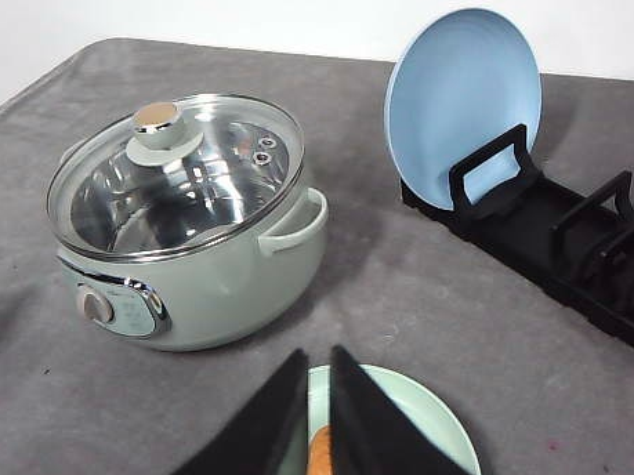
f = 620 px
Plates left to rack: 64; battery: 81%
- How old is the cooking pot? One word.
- Unknown
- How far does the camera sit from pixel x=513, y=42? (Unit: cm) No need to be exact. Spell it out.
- sixty-four centimetres
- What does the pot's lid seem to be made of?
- It seems to be mostly clear glass with a metal rim.
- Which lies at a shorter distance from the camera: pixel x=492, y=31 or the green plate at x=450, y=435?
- the green plate at x=450, y=435
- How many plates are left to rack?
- 64 plates
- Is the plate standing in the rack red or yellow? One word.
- Blue
